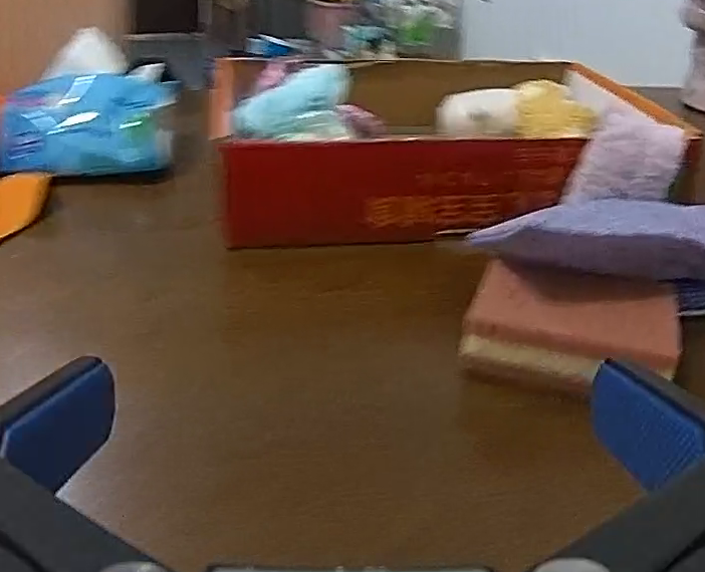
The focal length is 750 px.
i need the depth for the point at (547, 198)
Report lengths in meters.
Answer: Approx. 0.474 meters.
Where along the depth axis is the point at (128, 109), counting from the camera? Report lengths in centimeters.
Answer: Approx. 53.8 centimeters.
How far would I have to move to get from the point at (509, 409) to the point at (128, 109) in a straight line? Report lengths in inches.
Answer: Approx. 14.4 inches.
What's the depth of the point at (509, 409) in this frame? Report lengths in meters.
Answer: Approx. 0.336 meters.
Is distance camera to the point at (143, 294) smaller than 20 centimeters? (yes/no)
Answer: No.
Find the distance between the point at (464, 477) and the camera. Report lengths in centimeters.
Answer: Approx. 29.7 centimeters.
